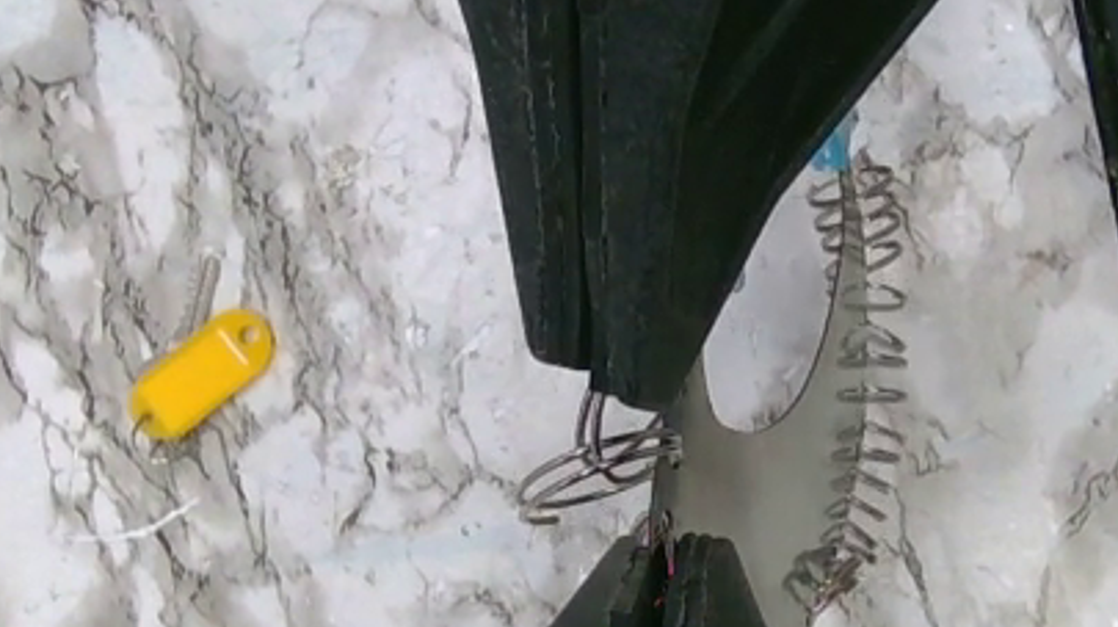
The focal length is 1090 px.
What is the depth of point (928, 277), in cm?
32.5
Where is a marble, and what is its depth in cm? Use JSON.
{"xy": [120, 67], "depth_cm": 33.5}
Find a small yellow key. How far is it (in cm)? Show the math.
Pixel: (230, 346)
Opposite edges: (138, 425), (266, 321)
Size in the image = √((266 - 138)² + (425 - 321)²) = 165 px
Physical size ≈ 4.9 cm
Distance = focal length · physical size / size in the image = 1090 · 4.9 / 165 = 32.4 cm
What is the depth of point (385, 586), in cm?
32.3
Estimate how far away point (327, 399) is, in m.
0.327
